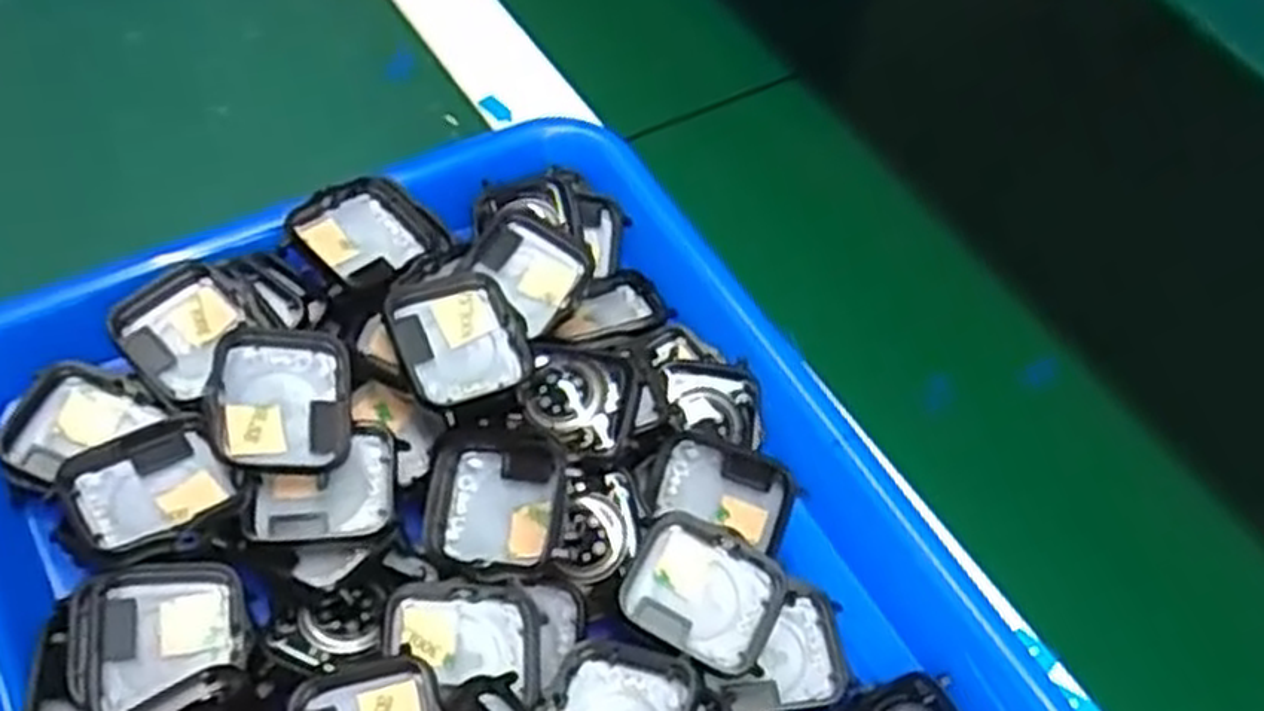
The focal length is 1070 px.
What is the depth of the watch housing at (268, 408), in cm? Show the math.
Edges: (203, 399), (350, 399)
True span ≈ 4.2 cm
Span in the image = 350 - 203 = 147 px
Depth = focal length × true span / span in the image = 1070 × 4.2 / 147 = 30.6 cm
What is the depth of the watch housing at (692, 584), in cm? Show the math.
Edges: (636, 556), (771, 630)
True span ≈ 4.4 cm
Span in the image = √((771 - 636)² + (630 - 556)²) = 154 px
Depth = focal length × true span / span in the image = 1070 × 4.4 / 154 = 30.6 cm
